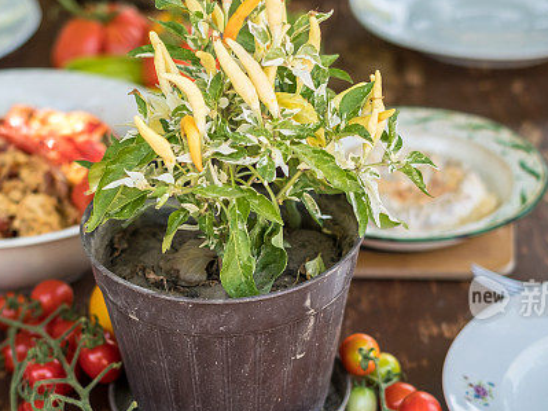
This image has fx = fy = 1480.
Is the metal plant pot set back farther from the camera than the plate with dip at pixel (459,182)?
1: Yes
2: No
2
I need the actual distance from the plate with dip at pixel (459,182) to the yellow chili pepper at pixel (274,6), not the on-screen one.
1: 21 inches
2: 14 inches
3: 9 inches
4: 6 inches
2
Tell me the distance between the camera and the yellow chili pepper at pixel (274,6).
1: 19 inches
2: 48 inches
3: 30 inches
3
